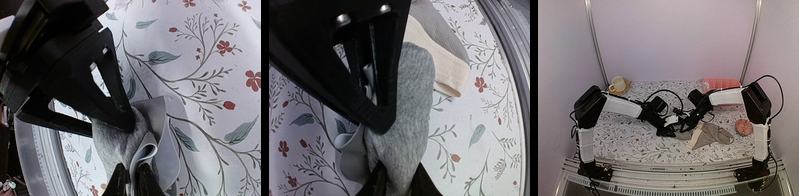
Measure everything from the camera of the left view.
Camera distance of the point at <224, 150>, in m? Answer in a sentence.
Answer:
In this image, the depth of the point at <224, 150> is roughly 0.086 meters.
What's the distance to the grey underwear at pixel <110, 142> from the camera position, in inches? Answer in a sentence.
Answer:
The grey underwear at pixel <110, 142> lies at roughly 3.8 inches from the camera.
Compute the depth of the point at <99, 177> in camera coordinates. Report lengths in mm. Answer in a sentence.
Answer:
The range from the camera to the point at <99, 177> is 160 millimeters.
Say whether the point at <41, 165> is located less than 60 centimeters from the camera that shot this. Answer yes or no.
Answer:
Yes
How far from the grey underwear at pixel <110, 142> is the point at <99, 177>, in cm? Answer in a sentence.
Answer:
The grey underwear at pixel <110, 142> lies at a distance from the point at <99, 177> of about 10.1 centimeters.
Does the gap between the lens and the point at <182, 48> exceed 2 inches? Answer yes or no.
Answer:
Yes
